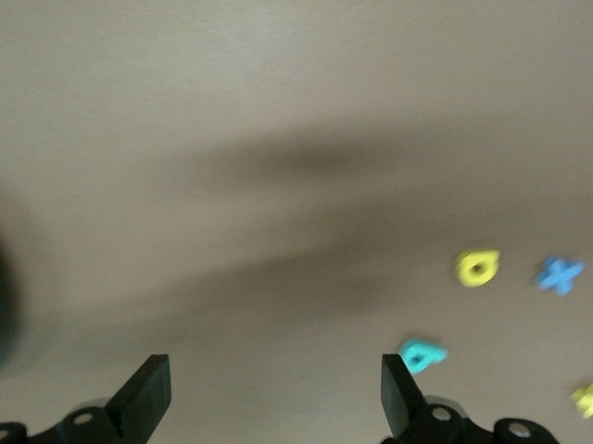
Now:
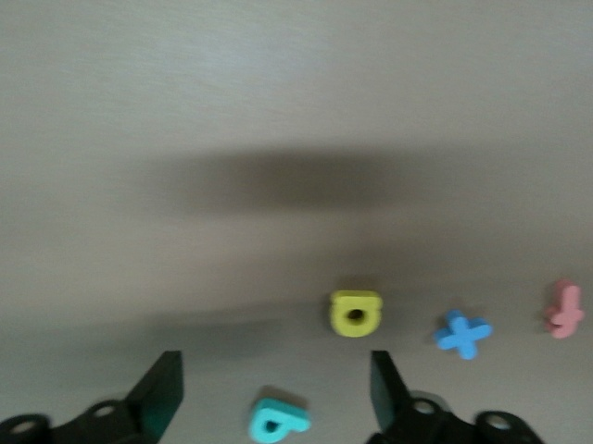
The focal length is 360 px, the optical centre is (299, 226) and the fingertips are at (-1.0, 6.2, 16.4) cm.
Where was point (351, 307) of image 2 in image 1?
[475, 263]
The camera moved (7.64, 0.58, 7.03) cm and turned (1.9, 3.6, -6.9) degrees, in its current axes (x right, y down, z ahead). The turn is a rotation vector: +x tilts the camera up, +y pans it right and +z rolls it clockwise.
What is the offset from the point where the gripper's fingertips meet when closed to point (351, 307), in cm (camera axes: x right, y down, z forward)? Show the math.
In image 1: (475, 263)
Lens distortion: small
Corrected for the turn = (475, 263) rotated by (-1.9, -3.6, 6.9) degrees = (442, 293)
Shift in x = 442 - 351 = 91 px
Pixels from centre = 442 - 299 = 143 px
Depth = (focal length × move right - pixels from centre × move ahead) / shift = (360 × 7.64 - 143 × 7.03) / 91 = (2750.4 - 1005.29) / 91 = 1745.11 / 91 = 19.2 cm
Right of the camera = (x - centre x) × depth / focal length = (351 - 299) × 19.2 / 360 = 2.8 cm
Down from the camera = (y - centre y) × depth / focal length = (307 - 226) × 19.2 / 360 = 4.3 cm
Offset = (right, down, depth) - fingertips = (2.8, 4.3, 19.2) - (-1.0, 6.2, 16.4) = (3.8, -1.9, 2.8) cm
Between the fingers? no
